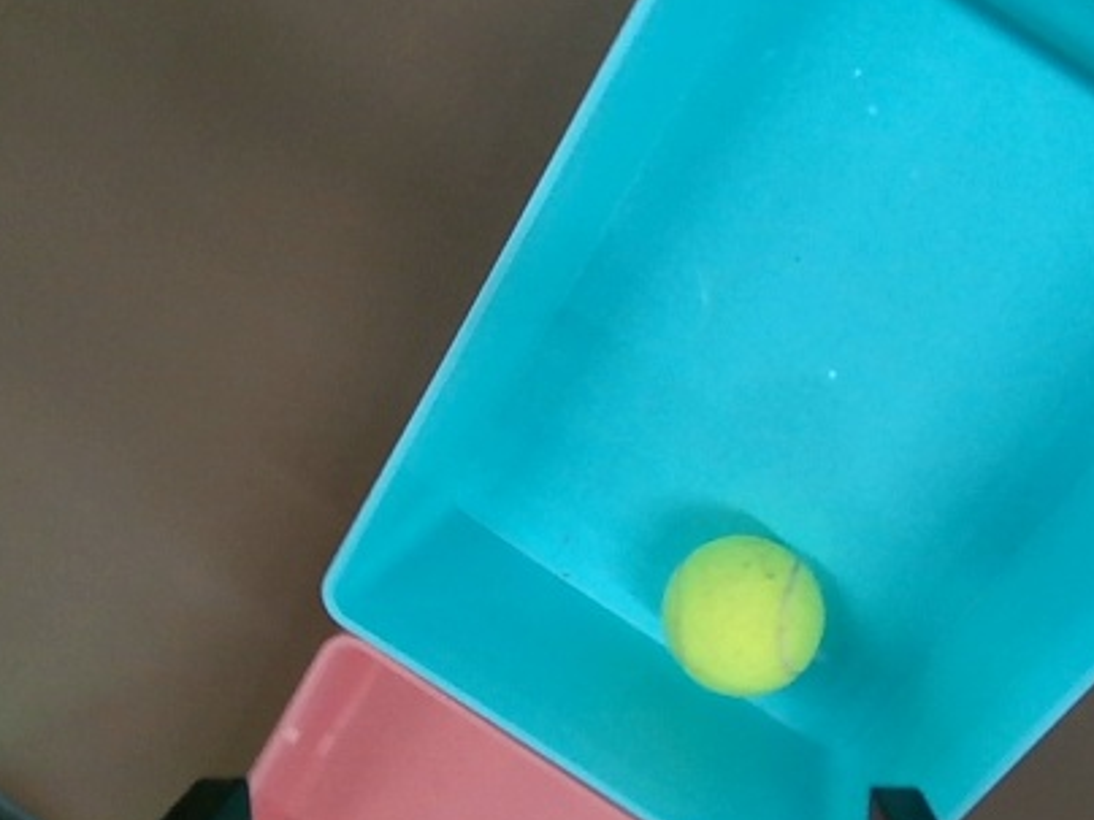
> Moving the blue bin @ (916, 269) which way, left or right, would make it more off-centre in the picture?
Right
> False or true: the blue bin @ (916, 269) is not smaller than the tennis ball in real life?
True
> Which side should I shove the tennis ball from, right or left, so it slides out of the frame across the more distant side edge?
Right
